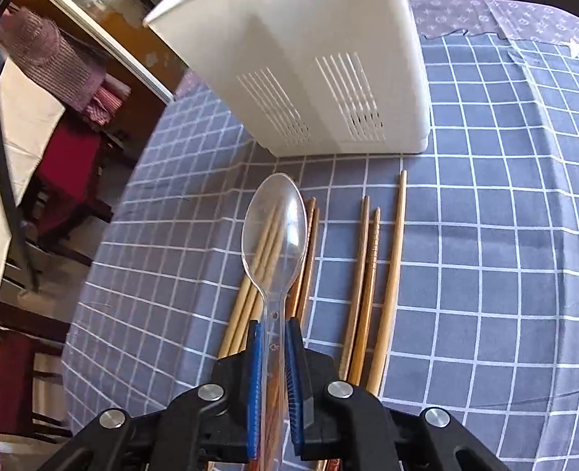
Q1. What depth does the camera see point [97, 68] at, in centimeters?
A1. About 92.2 centimeters

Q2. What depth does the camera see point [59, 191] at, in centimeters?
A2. About 98.1 centimeters

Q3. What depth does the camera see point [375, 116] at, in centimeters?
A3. About 18.1 centimeters

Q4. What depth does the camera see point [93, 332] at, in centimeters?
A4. About 27.8 centimeters

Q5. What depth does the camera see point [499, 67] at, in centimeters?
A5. About 20.0 centimeters

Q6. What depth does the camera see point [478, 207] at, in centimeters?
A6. About 17.0 centimeters

